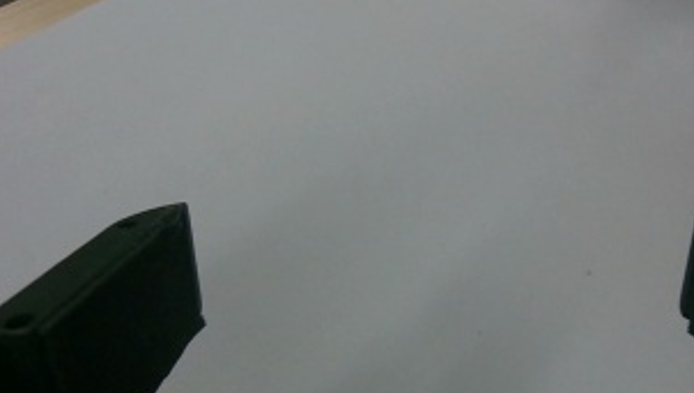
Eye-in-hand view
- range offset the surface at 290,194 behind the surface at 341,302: 37 mm
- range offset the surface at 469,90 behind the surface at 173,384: 79 mm
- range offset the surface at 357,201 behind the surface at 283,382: 46 mm
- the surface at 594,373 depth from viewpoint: 172 mm
